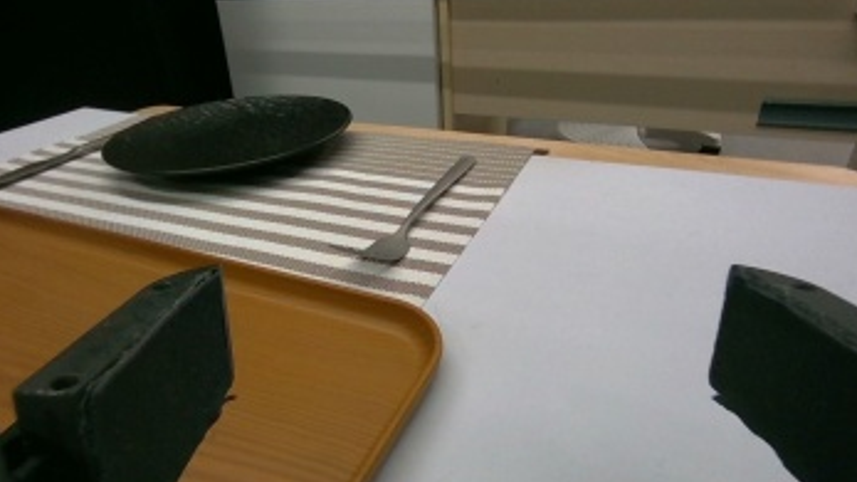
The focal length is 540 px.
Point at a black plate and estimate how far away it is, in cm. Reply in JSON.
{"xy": [230, 134], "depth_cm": 49.2}
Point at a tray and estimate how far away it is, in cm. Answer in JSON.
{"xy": [13, 278], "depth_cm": 30.0}
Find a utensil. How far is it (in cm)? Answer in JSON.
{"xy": [391, 245], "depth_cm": 31.4}
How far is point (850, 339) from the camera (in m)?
0.069
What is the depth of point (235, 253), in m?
0.317
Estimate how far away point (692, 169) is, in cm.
42.2
